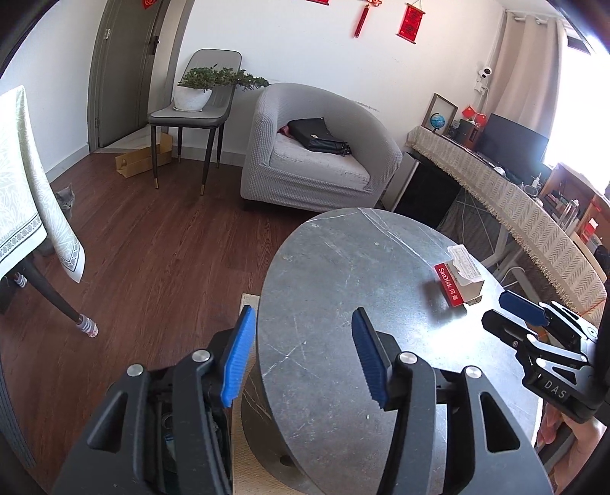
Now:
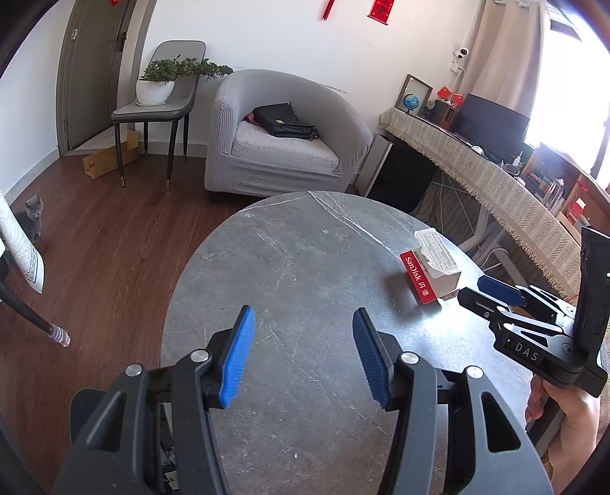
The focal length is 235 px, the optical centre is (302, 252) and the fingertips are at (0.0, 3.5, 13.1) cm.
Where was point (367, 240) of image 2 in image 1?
[408, 252]
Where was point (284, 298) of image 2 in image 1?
[352, 295]
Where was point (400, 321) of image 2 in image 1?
[435, 320]
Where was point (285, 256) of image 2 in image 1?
[349, 261]
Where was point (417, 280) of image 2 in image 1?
[448, 287]
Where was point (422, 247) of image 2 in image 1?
[454, 260]
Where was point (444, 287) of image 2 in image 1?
[470, 293]
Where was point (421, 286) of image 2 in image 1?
[452, 292]
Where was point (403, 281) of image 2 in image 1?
[437, 287]
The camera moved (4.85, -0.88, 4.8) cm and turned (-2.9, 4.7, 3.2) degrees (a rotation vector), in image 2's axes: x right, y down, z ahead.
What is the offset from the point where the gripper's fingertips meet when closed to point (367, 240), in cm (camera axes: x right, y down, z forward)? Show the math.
In image 1: (408, 252)
Lens distortion: too large to triangulate
Depth ≈ 29.3 cm
Right of the camera ≈ 8.3 cm
Down from the camera ≈ -1.5 cm
Offset = (right, down, depth) - fingertips = (8.3, -1.5, 29.3) - (0.0, 3.5, 13.1) = (8.3, -5.0, 16.2) cm
Is that point where the fingertips would close? no
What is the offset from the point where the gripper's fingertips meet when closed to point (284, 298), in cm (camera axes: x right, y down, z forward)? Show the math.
In image 1: (352, 295)
Lens distortion: small
Without the rotation = (352, 295) rotated by (2.9, -4.7, -3.2) degrees = (334, 280)
Parallax in x = 334 - 284 = 50 px
Pixels from centre = 334 - 302 = 32 px
Depth = (focal length * move right - pixels from centre * move ahead) / parallax = (235 * 4.85 - 32 * 4.8) / 50 = (1139.75 - 153.6) / 50 = 986.15 / 50 = 19.7 cm
Right of the camera = (x - centre x) * depth / focal length = (284 - 302) * 19.7 / 235 = -1.5 cm
Down from the camera = (y - centre y) * depth / focal length = (298 - 252) * 19.7 / 235 = 3.9 cm
Offset = (right, down, depth) - fingertips = (-1.5, 3.9, 19.7) - (0.0, 3.5, 13.1) = (-1.5, 0.4, 6.6) cm
Is that point where the fingertips would close? no
